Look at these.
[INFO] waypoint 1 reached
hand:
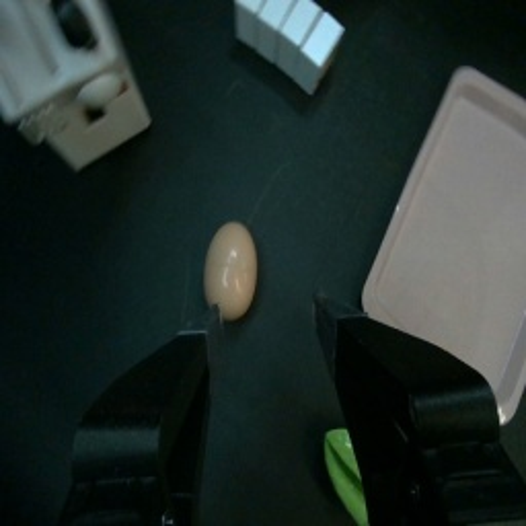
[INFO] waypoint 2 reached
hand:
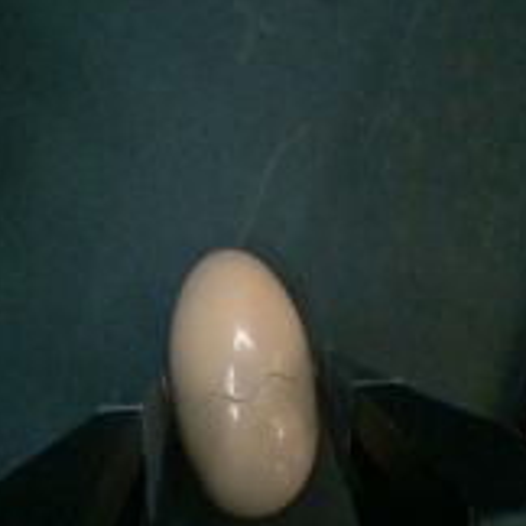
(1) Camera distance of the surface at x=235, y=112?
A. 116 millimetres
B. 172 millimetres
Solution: B
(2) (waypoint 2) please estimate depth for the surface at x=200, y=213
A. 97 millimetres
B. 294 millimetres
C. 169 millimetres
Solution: C
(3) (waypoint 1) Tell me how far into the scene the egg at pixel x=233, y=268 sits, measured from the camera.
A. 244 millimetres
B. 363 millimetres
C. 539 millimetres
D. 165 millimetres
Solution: A
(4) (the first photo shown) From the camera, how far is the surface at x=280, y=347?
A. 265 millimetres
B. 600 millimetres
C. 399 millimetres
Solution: A
